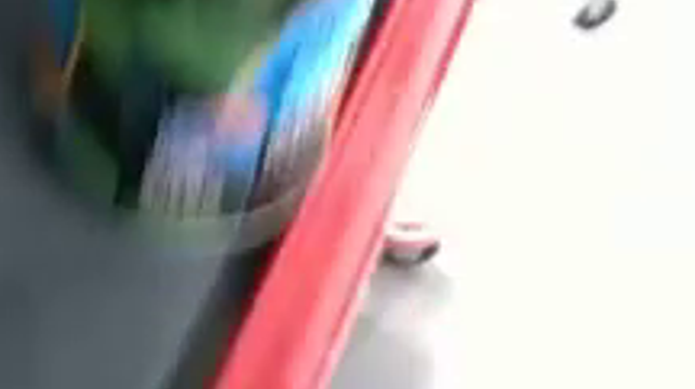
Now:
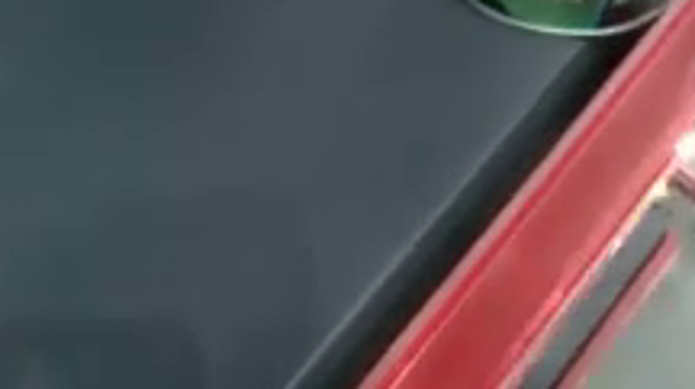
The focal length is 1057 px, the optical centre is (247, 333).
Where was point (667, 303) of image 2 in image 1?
[367, 338]
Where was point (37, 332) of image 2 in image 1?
out of view
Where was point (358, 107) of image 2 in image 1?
[12, 358]
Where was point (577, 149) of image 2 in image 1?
[253, 352]
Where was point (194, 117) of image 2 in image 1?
out of view
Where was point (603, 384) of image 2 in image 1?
out of view
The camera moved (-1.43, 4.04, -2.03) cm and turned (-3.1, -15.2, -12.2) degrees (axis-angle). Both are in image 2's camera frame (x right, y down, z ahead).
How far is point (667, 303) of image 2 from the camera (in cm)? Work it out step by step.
Same point in image 1: (367, 338)
Lens distortion: small
Without the rotation = (367, 338) rotated by (3.1, 15.2, 12.2) degrees = (667, 338)
Parallax in y = 338 − 303 = 35 px
Pixels from centre = 338 − 333 = 5 px
Depth = (focal length × move down − pixels from centre × move ahead) / parallax = (1057 × 4.04 − 5 × (-2.03)) / 35 = (4270.28 − (-10.15)) / 35 = 4280.43 / 35 = 122.3 cm
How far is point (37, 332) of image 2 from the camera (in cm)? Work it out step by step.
Same point in image 1: out of view, so can't triangulate
Depth by eye ≈ 22.3 cm
